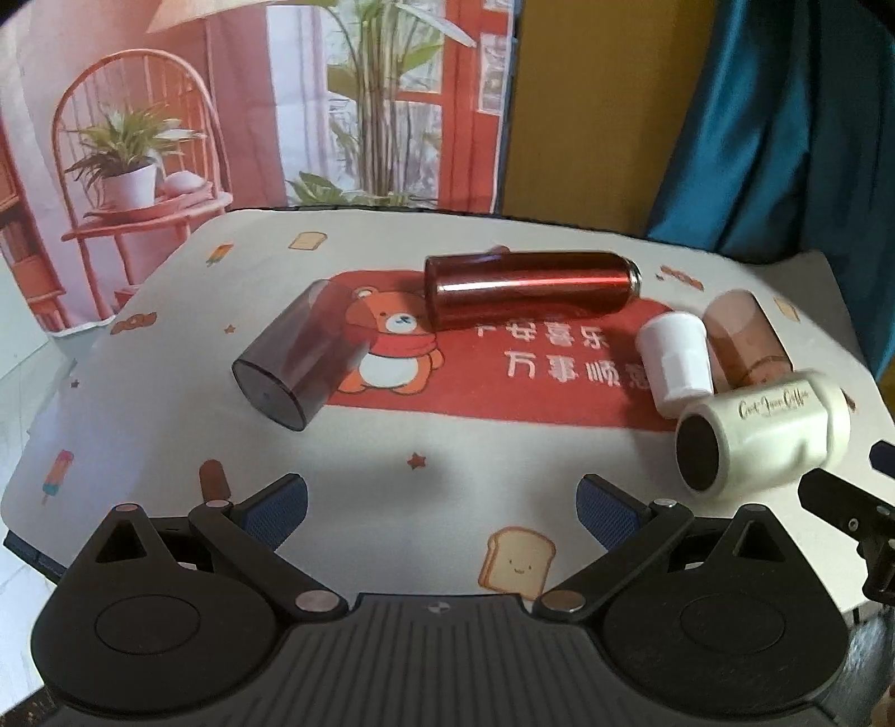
In this photo, which way should my eyes move to go from the shiny red flask to the small white cup seen at (674,358), left or right? Right.
Which way, right or left, should the view swing so the shot moves off the small white cup seen at (674,358) and onto the shiny red flask? Left.
